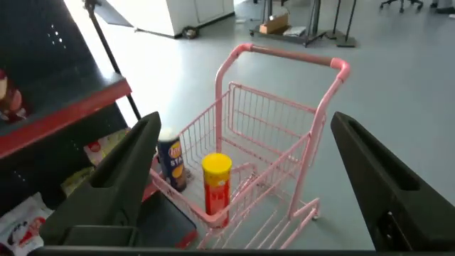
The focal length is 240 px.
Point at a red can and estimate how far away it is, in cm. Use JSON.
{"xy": [215, 188], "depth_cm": 54.3}
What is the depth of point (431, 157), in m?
1.522
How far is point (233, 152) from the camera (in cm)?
167.3
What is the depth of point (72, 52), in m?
0.855
